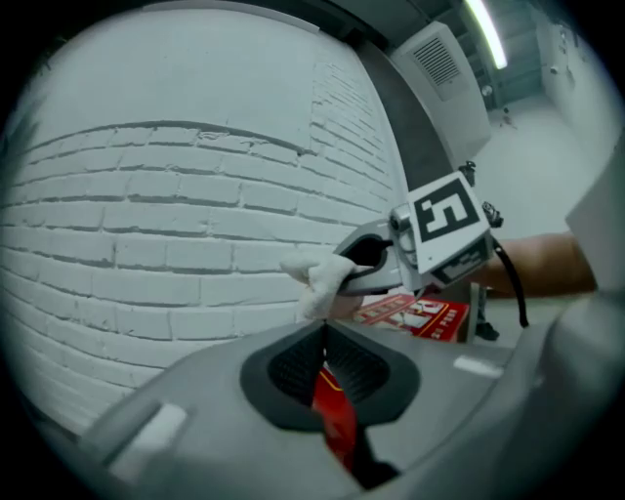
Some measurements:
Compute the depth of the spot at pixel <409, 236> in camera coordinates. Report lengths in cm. 14.0cm
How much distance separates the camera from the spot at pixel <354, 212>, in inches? 16.4in
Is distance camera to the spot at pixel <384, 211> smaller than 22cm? no
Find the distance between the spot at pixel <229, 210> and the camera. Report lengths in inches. 10.0in
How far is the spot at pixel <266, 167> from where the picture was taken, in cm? 29.7cm
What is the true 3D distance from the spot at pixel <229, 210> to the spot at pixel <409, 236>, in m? 0.296m
